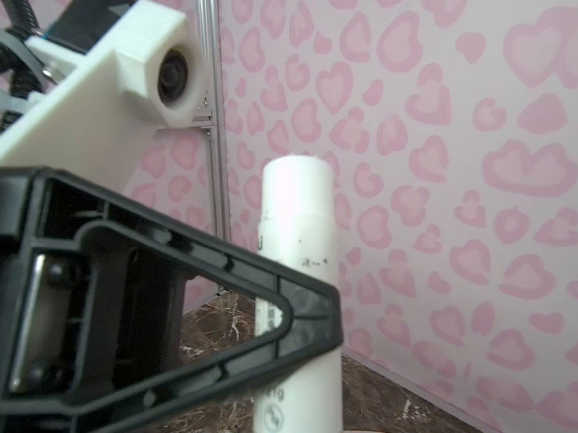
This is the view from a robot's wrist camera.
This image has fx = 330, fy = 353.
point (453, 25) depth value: 45.9 centimeters.
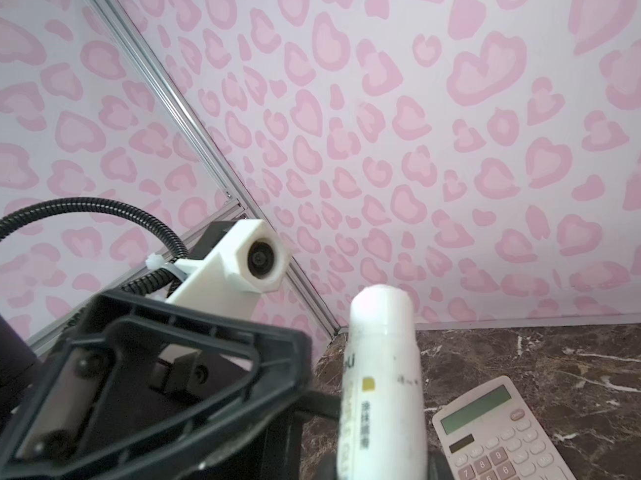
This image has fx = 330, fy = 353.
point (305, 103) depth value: 61.5 centimeters.
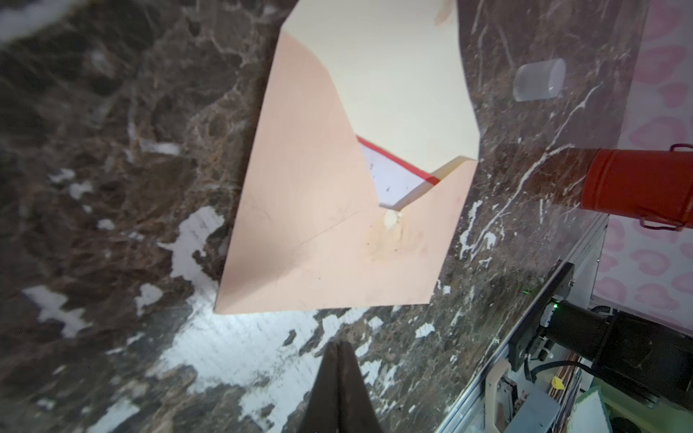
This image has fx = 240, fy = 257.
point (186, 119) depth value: 8.6 centimeters.
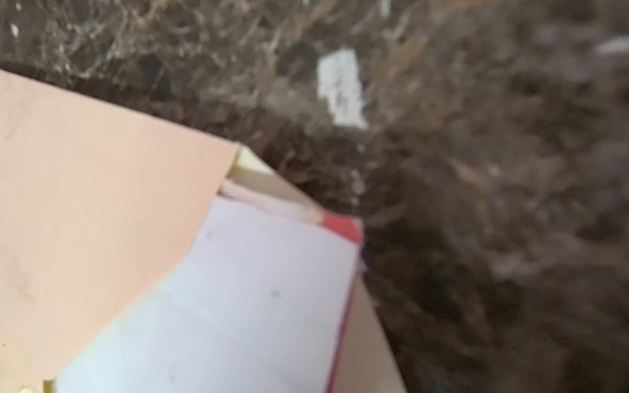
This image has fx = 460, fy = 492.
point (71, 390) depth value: 10.8 centimeters.
